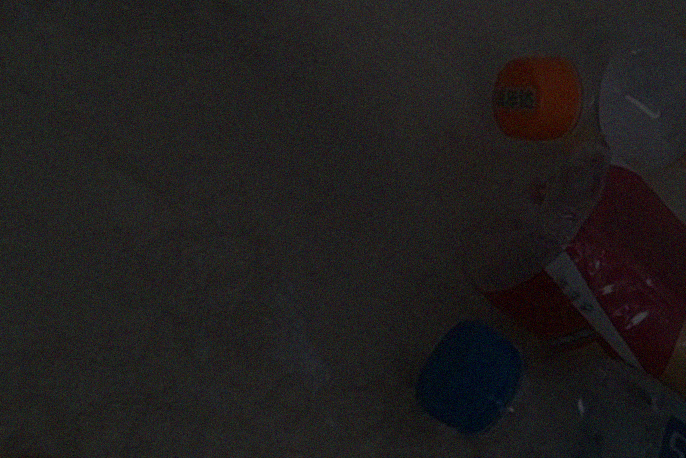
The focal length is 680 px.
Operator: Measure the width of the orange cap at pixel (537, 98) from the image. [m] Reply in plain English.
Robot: 0.033m wide.
